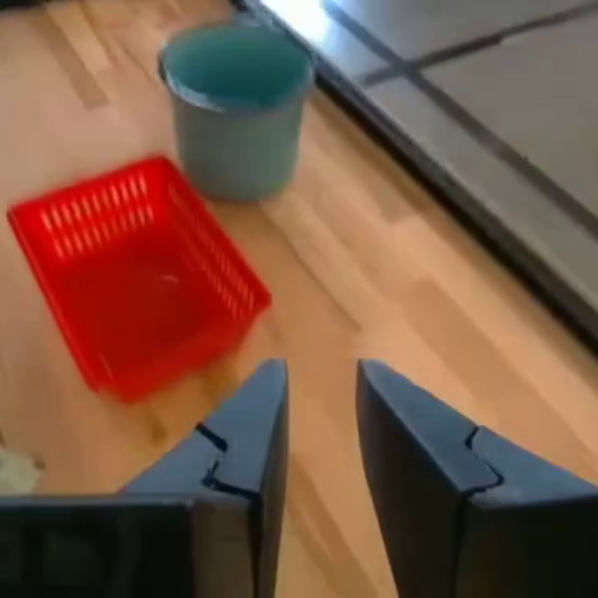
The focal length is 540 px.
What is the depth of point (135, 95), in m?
0.506
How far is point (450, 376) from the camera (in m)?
0.357
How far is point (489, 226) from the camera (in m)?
0.418
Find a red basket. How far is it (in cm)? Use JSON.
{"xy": [155, 291], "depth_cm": 37.9}
